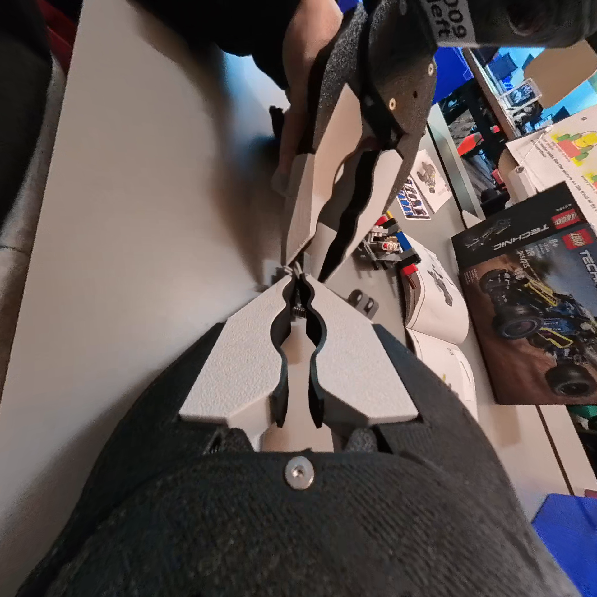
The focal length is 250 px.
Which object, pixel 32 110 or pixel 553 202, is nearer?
pixel 32 110

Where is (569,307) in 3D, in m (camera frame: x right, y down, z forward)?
(0.304, 0.010, 0.281)

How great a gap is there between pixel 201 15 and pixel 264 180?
0.13 m

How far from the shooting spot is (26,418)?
0.302ft

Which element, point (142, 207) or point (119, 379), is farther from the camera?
point (142, 207)

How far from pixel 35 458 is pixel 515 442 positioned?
448 mm

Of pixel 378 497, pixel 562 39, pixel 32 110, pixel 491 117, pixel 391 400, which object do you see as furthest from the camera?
pixel 491 117

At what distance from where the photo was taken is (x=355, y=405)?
6.6 centimetres

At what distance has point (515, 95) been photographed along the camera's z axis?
1580 millimetres

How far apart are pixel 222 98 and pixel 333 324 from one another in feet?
0.73

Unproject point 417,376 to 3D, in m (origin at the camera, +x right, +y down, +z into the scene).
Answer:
(0.035, 0.023, 0.074)

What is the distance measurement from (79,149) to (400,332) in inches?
10.64

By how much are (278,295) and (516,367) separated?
1.152 ft

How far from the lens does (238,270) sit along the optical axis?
0.17 meters

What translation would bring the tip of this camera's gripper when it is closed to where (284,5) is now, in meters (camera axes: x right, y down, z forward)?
(-0.009, -0.172, 0.007)

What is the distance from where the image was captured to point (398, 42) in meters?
0.14

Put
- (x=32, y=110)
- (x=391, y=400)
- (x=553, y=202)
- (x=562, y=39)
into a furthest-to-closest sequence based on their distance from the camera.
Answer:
1. (x=553, y=202)
2. (x=32, y=110)
3. (x=562, y=39)
4. (x=391, y=400)

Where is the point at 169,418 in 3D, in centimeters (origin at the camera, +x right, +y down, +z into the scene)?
(-3.2, 3.0, 6.3)

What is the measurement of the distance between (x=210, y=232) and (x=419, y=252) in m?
0.26

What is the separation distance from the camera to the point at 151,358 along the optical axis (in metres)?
0.12

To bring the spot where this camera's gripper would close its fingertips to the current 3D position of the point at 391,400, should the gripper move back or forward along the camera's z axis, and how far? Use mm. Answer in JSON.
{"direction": "back", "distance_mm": 85}

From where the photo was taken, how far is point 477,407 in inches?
11.43

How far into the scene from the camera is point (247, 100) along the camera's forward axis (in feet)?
0.75

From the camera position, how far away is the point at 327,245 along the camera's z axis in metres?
0.23

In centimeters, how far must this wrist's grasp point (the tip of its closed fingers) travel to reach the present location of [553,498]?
43.5

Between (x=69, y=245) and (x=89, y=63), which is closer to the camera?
(x=69, y=245)

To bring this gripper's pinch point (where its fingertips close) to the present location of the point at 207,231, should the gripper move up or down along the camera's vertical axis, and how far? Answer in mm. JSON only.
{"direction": "up", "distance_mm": 28}
